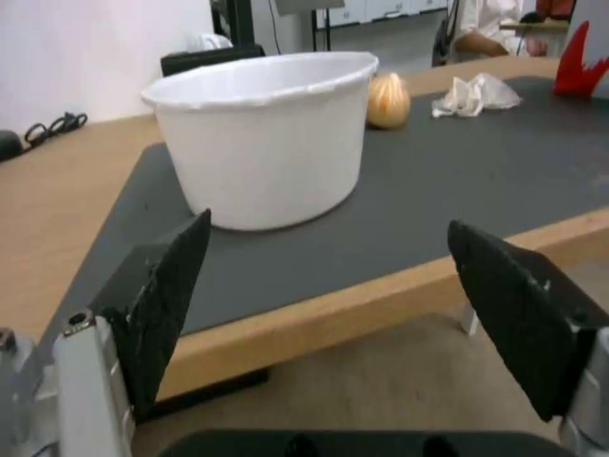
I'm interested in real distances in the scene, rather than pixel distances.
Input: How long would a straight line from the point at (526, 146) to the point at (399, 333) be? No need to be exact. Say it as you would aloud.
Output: ninety-six centimetres
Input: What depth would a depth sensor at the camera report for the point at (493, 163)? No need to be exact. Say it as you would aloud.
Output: thirty-five centimetres
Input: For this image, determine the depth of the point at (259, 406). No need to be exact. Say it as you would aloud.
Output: one hundred seven centimetres
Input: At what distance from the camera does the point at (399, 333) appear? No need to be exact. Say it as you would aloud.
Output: one hundred twenty-five centimetres
